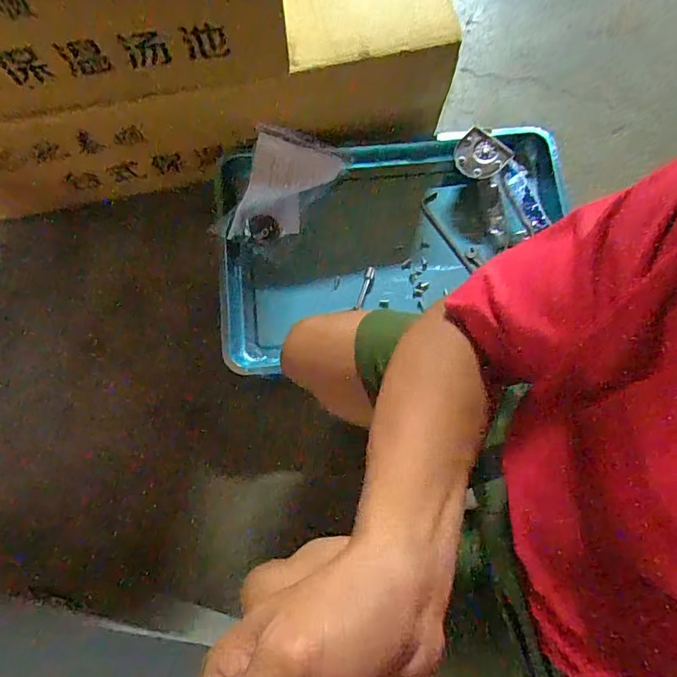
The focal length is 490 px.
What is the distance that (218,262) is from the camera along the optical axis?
81.3 centimetres

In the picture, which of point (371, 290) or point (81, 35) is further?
point (371, 290)

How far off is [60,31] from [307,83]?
31.9 cm

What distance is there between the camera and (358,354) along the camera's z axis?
0.645 meters

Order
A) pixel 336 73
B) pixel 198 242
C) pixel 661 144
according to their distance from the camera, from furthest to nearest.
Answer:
pixel 661 144
pixel 198 242
pixel 336 73

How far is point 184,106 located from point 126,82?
87 millimetres

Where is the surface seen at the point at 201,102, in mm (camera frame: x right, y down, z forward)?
(-200, -343, 711)

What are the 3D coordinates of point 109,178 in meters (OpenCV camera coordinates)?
(-0.379, -0.265, 0.813)

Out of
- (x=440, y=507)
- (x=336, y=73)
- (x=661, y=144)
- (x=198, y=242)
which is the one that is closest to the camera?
(x=440, y=507)

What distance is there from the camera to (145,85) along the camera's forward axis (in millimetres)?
654

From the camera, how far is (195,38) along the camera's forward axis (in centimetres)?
58.2

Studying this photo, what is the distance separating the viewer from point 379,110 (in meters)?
0.831

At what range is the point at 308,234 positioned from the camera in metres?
0.846

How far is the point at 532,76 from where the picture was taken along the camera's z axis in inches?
38.69

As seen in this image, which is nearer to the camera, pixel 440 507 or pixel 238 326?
pixel 440 507

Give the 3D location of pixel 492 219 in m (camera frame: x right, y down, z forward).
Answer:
(0.259, -0.201, 0.825)

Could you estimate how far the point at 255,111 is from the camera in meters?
0.764

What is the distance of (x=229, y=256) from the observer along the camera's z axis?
809 mm

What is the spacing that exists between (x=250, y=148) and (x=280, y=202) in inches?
4.01

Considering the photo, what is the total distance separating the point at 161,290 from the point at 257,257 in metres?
0.172

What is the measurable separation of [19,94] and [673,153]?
112.3cm

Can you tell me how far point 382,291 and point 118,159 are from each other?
0.473 meters

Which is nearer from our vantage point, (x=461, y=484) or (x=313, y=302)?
(x=461, y=484)
